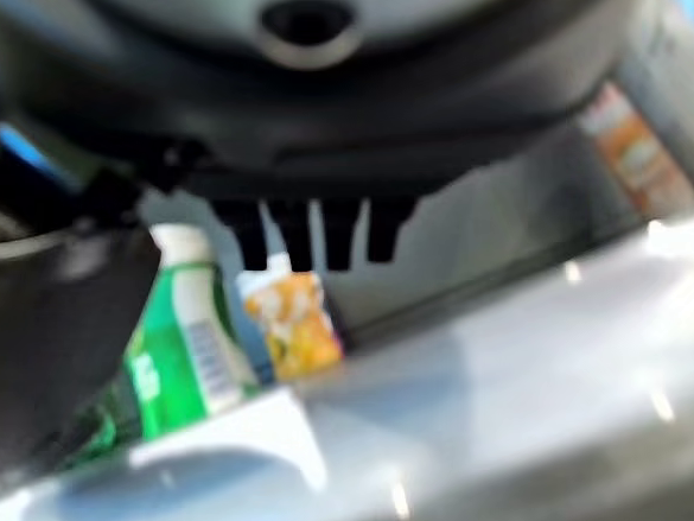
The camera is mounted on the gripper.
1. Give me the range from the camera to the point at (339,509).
3.3 inches
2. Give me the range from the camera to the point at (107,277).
2.3 inches
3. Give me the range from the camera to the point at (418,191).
3.0 inches
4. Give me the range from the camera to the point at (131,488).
3.1 inches
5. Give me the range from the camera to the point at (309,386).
3.6 inches
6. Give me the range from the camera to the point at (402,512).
3.4 inches
